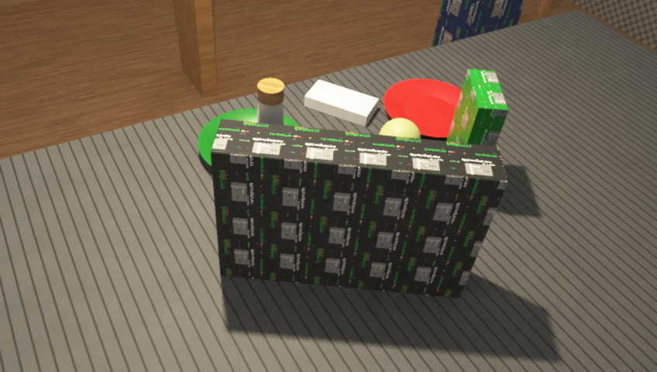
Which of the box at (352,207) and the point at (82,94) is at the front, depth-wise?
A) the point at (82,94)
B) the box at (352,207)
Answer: B
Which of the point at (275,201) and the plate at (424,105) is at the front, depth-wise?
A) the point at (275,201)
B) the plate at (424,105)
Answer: A
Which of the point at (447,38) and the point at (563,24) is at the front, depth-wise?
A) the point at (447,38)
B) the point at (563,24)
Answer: B
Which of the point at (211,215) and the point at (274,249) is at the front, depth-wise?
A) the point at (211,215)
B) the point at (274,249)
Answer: B
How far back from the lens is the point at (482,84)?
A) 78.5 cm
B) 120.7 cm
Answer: A
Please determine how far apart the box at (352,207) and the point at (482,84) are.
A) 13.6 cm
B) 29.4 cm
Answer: B
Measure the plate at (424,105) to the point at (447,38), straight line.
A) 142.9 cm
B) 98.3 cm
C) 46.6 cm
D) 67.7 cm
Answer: A
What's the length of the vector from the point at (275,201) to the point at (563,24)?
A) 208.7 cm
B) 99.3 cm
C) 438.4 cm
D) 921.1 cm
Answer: B
